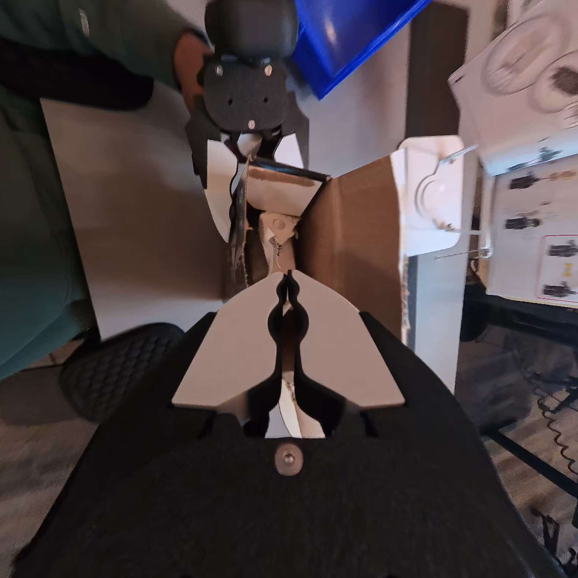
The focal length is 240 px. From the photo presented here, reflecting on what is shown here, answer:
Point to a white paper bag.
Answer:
(277, 231)

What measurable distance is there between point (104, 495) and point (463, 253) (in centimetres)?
70.5

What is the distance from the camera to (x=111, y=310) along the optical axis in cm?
36.8

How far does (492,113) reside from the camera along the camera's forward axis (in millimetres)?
302

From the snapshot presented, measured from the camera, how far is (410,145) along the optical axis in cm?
46.8

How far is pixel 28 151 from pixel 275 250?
36.2 centimetres

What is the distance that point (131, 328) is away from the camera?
38.2 cm

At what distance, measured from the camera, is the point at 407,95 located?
0.45m

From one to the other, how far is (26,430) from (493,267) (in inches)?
64.47

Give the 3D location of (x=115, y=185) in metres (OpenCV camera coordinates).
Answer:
(-0.244, -0.145, 0.340)

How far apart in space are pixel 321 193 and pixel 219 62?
5.32 inches

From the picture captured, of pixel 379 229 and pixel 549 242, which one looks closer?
pixel 379 229

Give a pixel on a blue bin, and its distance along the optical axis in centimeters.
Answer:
(337,40), 38.4 centimeters

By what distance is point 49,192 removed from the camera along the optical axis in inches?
12.41

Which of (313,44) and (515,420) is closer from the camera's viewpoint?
(313,44)

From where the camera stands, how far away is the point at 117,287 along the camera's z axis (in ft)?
1.20

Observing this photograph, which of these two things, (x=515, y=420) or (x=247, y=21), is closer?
(x=247, y=21)

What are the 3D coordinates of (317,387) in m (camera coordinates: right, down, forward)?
(0.008, 0.028, 0.068)

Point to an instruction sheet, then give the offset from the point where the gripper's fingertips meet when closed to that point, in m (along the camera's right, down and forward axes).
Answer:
(538, 219), offset (0.323, -0.083, 0.170)

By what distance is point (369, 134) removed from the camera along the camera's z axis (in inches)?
17.42
